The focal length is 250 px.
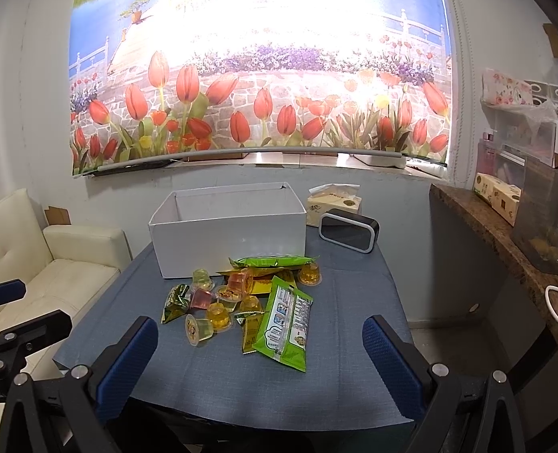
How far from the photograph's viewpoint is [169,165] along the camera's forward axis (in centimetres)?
82.0

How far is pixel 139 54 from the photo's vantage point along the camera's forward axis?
569 mm

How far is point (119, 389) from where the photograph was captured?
58 millimetres

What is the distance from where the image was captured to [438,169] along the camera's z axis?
2.445 feet

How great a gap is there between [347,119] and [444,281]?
2.551ft

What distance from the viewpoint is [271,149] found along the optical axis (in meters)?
0.744

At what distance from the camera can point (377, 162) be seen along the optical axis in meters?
0.783

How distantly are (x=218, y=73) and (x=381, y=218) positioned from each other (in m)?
0.707

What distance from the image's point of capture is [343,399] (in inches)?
9.44

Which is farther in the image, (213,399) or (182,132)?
(182,132)

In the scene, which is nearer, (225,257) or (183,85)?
(225,257)

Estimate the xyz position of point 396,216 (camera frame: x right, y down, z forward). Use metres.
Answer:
(0.411, -0.042, 0.792)

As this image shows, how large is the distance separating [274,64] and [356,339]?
28.22 inches

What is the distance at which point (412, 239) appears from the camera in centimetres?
82.1

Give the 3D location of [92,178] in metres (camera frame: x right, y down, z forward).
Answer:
(-0.805, -0.231, 0.839)

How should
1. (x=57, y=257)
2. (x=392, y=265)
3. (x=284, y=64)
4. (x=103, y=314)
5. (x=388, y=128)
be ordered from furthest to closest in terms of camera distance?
(x=57, y=257), (x=392, y=265), (x=388, y=128), (x=284, y=64), (x=103, y=314)

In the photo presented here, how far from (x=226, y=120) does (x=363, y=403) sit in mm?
764

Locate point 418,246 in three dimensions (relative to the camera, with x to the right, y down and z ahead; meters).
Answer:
(0.536, 0.066, 0.830)

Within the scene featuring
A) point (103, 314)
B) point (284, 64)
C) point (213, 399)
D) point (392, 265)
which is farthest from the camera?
point (392, 265)

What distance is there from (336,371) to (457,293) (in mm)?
995

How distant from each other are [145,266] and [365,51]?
2.776 feet

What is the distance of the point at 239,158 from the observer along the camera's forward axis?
0.842 meters
